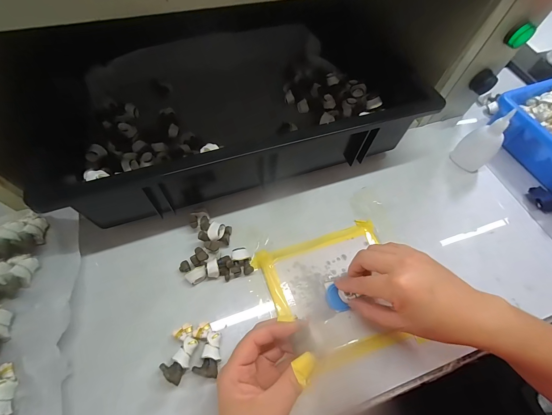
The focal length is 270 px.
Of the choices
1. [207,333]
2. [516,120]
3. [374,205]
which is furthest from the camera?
[516,120]

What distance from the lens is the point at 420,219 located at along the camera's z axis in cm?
36.9

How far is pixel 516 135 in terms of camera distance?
1.358 feet

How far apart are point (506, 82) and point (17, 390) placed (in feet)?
2.848

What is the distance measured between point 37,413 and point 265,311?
8.08 inches

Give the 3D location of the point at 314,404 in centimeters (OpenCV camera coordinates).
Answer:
(3.7, 19.0, 25.9)

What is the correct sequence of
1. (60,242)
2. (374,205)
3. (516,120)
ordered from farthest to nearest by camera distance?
(516,120)
(374,205)
(60,242)

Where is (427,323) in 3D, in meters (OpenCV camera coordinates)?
(0.135, 0.104, 0.240)

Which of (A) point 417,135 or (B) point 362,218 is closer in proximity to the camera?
(B) point 362,218

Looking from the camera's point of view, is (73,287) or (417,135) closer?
(73,287)

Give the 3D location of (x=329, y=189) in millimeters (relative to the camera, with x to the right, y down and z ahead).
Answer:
(74, -24, 373)

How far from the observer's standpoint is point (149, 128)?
1.240ft

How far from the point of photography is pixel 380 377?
0.269 m

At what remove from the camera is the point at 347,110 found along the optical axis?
1.347 feet

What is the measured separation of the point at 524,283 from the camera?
1.067 feet

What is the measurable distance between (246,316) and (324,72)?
39.3cm

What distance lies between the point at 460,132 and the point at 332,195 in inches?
10.71

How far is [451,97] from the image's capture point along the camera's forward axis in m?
0.421

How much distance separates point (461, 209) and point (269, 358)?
325 mm

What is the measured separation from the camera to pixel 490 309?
0.743 ft

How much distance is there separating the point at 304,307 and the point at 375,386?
99 millimetres

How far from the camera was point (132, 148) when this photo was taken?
34.9 cm

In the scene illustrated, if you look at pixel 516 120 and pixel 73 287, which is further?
pixel 516 120
